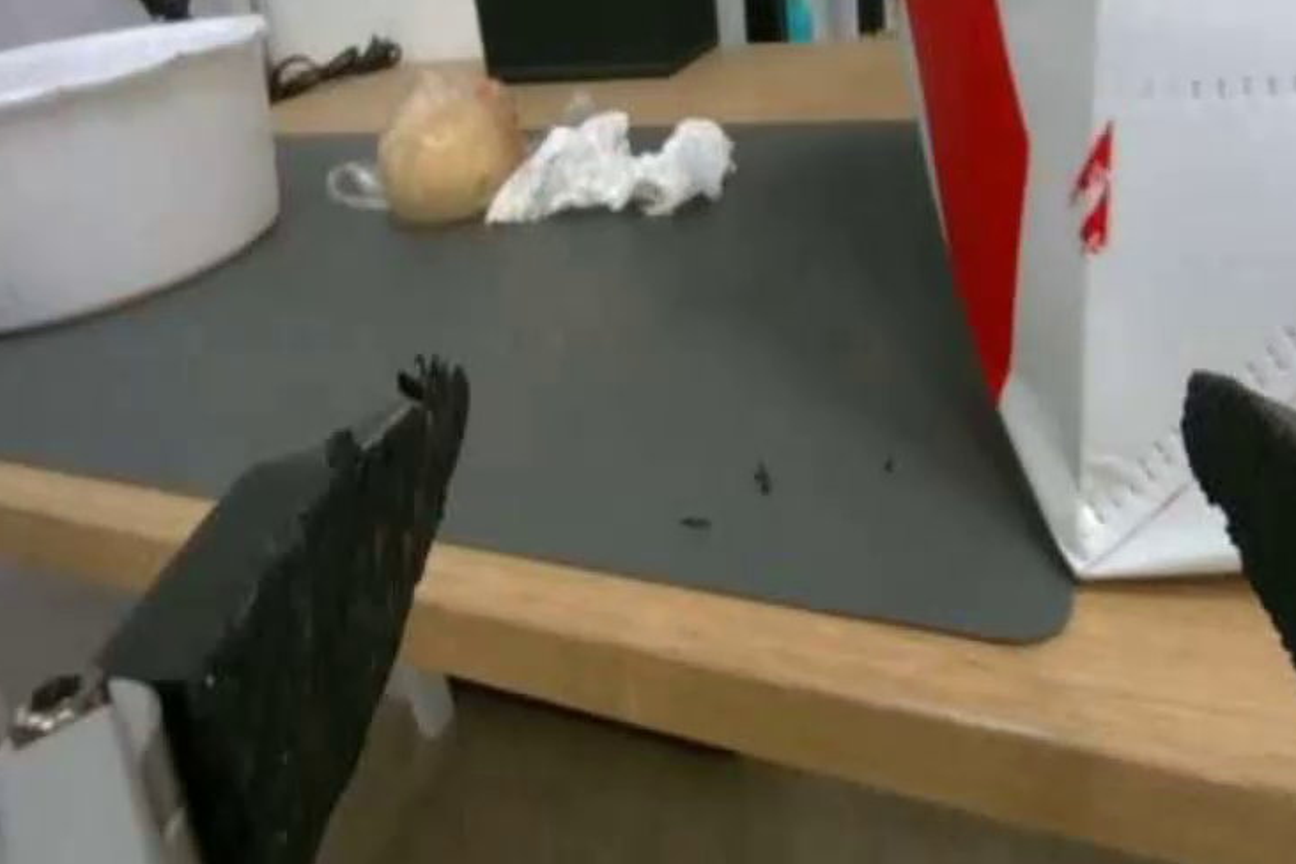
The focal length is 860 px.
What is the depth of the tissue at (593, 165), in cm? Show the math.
Physical size ≈ 12.9 cm
Opposite edges: (516, 170), (732, 157)
Size in pixels = √((732 − 516)² + (170 − 157)²) = 216 px
Distance from the camera = focal length × physical size ÷ size in pixels = 860 × 12.9 ÷ 216 = 51.4 cm
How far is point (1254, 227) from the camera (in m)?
0.195
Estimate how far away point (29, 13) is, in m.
1.176
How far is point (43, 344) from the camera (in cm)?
45.3
